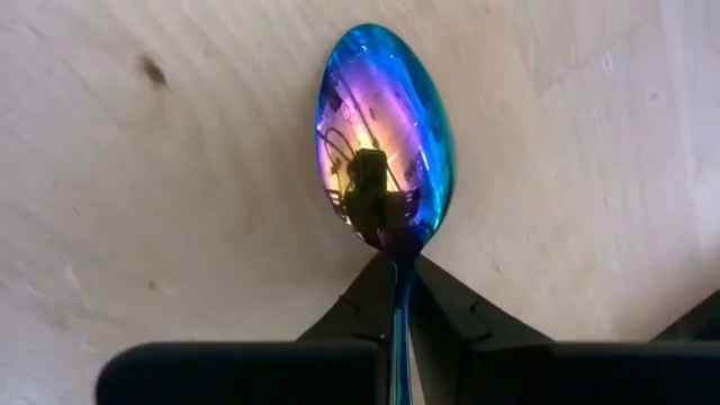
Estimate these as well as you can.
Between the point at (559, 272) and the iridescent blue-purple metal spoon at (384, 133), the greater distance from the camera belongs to the point at (559, 272).
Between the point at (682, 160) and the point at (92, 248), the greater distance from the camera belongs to the point at (682, 160).
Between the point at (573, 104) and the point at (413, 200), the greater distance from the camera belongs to the point at (573, 104).
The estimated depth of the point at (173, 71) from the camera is 82 mm.
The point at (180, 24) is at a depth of 79 mm.
